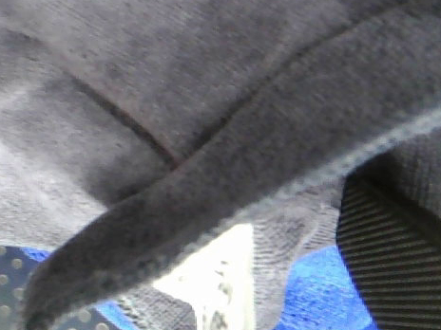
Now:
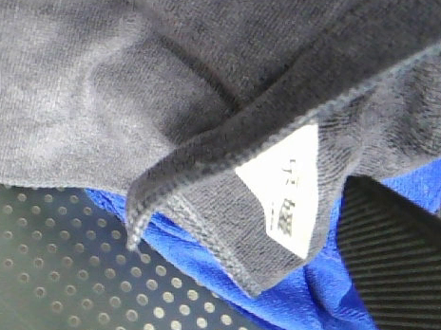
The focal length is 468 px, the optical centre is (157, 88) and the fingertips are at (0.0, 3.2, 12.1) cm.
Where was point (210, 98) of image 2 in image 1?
[138, 150]
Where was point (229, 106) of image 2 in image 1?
[162, 158]
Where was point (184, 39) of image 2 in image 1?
[97, 84]
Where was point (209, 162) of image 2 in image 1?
[114, 268]
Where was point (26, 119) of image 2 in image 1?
out of view
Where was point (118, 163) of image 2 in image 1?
[41, 218]
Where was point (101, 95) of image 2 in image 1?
[7, 146]
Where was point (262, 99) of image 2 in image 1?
[193, 163]
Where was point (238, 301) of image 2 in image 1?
out of view
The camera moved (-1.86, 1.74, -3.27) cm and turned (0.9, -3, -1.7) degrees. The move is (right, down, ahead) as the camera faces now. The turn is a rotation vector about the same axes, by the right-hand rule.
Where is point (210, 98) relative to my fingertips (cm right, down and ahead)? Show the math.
Same point in image 1: (138, 150)
Lens distortion: small
With the camera's turn undone = (138, 150) rotated by (-0.9, 3, 1.7) degrees = (161, 157)
Shift in y = 157 - 98 = 59 px
Pixels from centre = 157 - 88 = 69 px
Depth = (focal length * move down - pixels from centre * move ahead) / shift = (468 * 1.74 - 69 * (-3.27)) / 59 = (814.32 - (-225.63)) / 59 = 1039.95 / 59 = 17.6 cm
Right of the camera = (x - centre x) * depth / focal length = (210 - 157) * 17.6 / 468 = 2.0 cm
Down from the camera = (y - centre y) * depth / focal length = (98 - 88) * 17.6 / 468 = 0.4 cm
Offset = (right, down, depth) - fingertips = (2.0, 0.4, 17.6) - (0.0, 3.2, 12.1) = (2.0, -2.8, 5.5) cm
Would the fingertips close on that exact spot? no
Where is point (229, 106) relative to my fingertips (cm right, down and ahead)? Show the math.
Same point in image 1: (162, 158)
Lens distortion: small
With the camera's turn undone = (162, 158) rotated by (-0.9, 3, 1.7) degrees = (184, 166)
Shift in y = 166 - 106 = 60 px
Pixels from centre = 166 - 88 = 78 px
Depth = (focal length * move down - pixels from centre * move ahead) / shift = (468 * 1.74 - 78 * (-3.27)) / 60 = (814.32 - (-255.06)) / 60 = 1069.38 / 60 = 17.8 cm
Right of the camera = (x - centre x) * depth / focal length = (229 - 157) * 17.8 / 468 = 2.7 cm
Down from the camera = (y - centre y) * depth / focal length = (106 - 88) * 17.8 / 468 = 0.7 cm
Offset = (right, down, depth) - fingertips = (2.7, 0.7, 17.8) - (0.0, 3.2, 12.1) = (2.7, -2.5, 5.7) cm
Would the fingertips close on that exact spot? no
